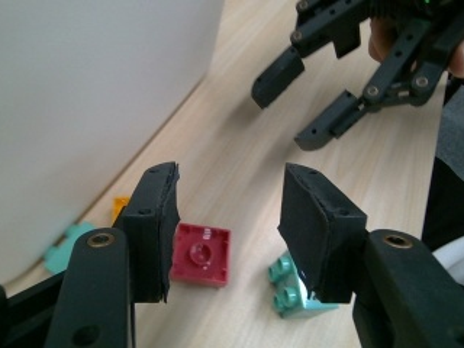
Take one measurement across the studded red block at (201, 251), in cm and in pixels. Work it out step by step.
Real size ~ 3.3 cm
Edges: (198, 283), (205, 226)
Size in the image = sqrt((205 - 198)**2 + (283 - 226)**2) = 57 px
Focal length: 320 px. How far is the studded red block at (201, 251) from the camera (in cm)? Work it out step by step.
Distance from the camera = focal length * real size / size in the image = 320 * 3.3 / 57 = 18.5 cm
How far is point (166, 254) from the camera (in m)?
0.084
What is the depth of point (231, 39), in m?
0.311
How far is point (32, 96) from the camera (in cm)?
10.3
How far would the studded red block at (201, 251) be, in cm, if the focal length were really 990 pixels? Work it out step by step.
Distance from the camera = focal length * real size / size in the image = 990 * 3.3 / 57 = 57.3 cm
